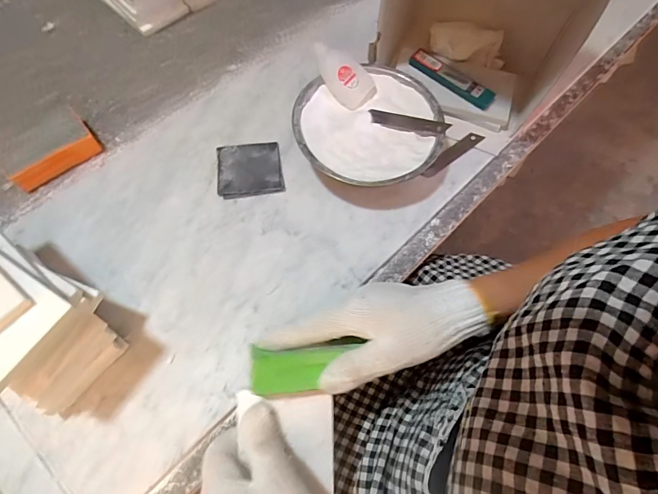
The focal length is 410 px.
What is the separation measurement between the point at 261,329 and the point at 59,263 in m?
0.22

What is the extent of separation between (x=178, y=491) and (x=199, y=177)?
1.040 ft

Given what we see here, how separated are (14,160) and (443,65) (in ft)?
1.70

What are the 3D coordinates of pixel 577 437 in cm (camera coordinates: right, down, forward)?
(10.8, 8.3, 17.3)

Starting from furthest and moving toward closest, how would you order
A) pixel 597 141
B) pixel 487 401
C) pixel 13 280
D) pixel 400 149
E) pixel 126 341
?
1. pixel 597 141
2. pixel 400 149
3. pixel 126 341
4. pixel 13 280
5. pixel 487 401

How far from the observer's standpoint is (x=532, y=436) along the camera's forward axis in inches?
7.84

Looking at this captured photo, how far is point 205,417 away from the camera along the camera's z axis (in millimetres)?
375

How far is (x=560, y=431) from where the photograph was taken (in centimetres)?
18.4

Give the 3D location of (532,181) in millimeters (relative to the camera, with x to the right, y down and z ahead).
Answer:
(698, -225, 1378)

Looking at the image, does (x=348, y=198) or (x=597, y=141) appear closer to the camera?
(x=348, y=198)

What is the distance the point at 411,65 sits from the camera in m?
0.52

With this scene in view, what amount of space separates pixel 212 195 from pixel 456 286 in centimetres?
28.9

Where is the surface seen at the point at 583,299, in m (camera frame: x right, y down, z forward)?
(0.126, 0.026, 0.197)

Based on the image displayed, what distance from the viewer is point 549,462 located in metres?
0.18

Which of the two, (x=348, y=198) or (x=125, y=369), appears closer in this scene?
(x=125, y=369)

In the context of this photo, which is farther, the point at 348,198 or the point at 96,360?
the point at 348,198

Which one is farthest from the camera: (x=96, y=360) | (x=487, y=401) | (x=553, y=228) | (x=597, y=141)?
(x=597, y=141)

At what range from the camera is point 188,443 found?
368 millimetres

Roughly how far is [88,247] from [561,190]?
4.679ft

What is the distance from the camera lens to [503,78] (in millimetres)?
531

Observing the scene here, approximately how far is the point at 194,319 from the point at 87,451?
5.54 inches

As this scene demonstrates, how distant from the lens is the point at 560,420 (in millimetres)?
183

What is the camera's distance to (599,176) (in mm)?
1443
